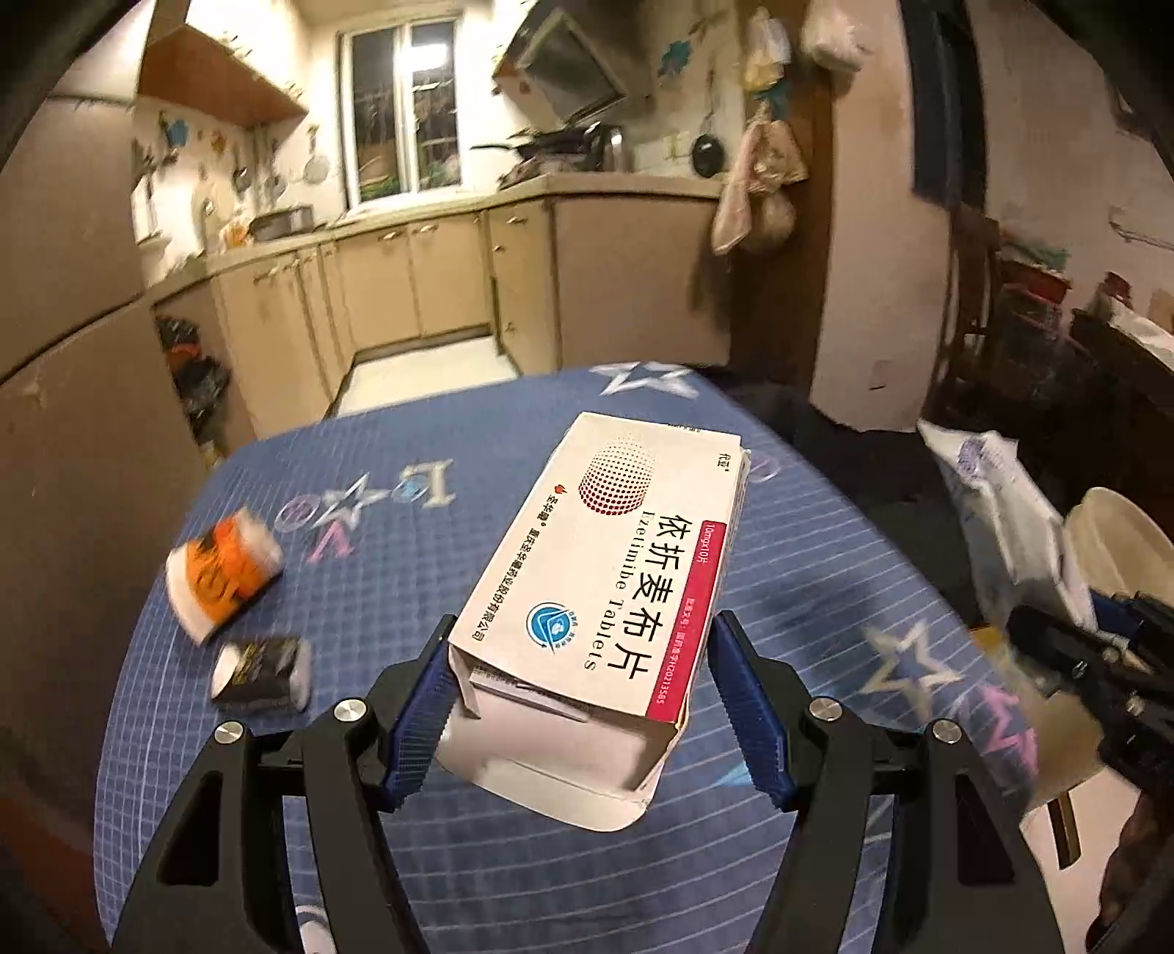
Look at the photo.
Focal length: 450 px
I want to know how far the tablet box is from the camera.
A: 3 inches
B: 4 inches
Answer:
B
